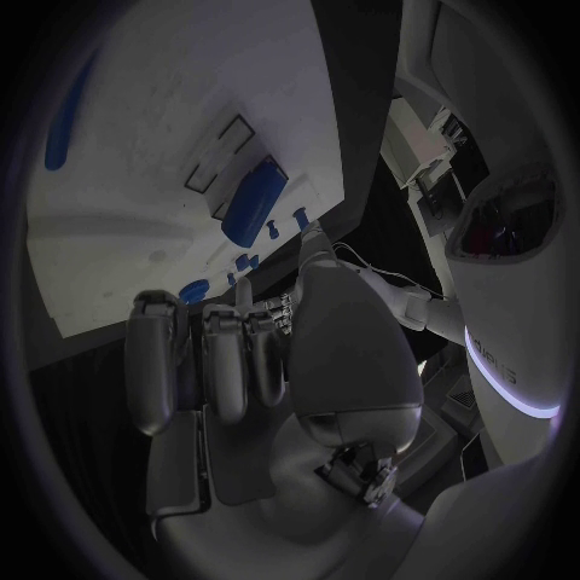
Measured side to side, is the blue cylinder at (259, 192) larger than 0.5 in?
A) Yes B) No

A

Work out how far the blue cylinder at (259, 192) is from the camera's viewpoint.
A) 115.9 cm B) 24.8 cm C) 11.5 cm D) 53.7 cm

C

